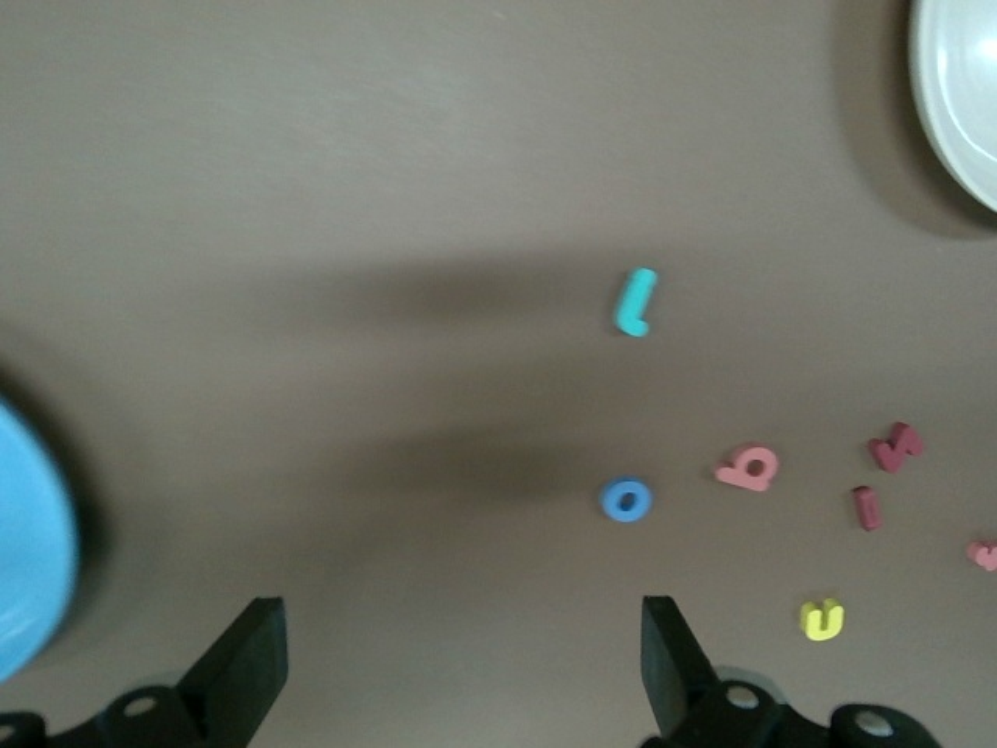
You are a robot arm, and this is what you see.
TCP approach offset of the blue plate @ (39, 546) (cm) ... 12
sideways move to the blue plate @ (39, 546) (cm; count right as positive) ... -21
